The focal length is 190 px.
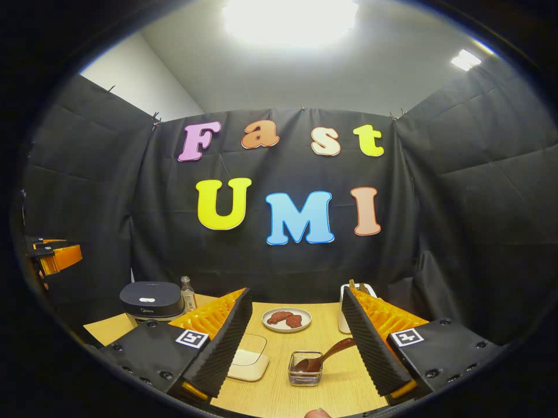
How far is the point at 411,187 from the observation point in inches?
39.96

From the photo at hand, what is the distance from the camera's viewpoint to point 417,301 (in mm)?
793

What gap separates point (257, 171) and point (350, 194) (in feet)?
1.957

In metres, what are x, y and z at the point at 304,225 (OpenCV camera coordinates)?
(0.144, 0.107, 1.046)

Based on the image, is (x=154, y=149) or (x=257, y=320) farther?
(x=154, y=149)

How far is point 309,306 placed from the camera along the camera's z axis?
80.8 cm

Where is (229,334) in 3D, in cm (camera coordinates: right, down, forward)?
(-3.1, 8.1, 7.9)

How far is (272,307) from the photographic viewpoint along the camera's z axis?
0.817m

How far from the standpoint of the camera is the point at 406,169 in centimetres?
105.4

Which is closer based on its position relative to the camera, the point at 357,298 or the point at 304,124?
the point at 357,298

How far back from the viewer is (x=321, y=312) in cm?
72.8

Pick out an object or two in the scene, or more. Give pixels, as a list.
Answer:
- small wire basket [305, 368]

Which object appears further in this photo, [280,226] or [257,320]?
[280,226]

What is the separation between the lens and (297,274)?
1.010m

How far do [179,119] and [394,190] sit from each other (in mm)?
1847

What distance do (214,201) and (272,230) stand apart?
1.344 ft

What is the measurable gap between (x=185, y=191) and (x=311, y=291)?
3.579ft

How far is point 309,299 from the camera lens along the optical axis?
0.983 m
